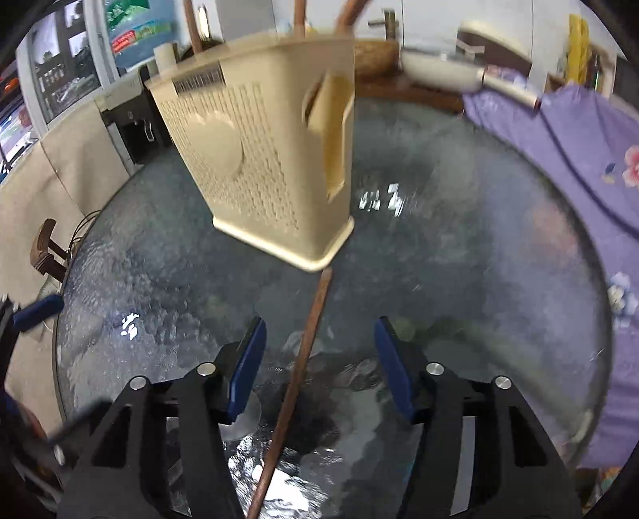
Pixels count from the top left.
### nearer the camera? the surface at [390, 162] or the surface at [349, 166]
The surface at [349, 166]

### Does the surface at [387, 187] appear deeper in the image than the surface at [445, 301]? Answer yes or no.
Yes

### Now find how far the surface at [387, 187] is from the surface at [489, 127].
Roughly 52.9 centimetres

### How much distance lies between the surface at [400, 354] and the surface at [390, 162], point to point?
Roughly 25.7 centimetres

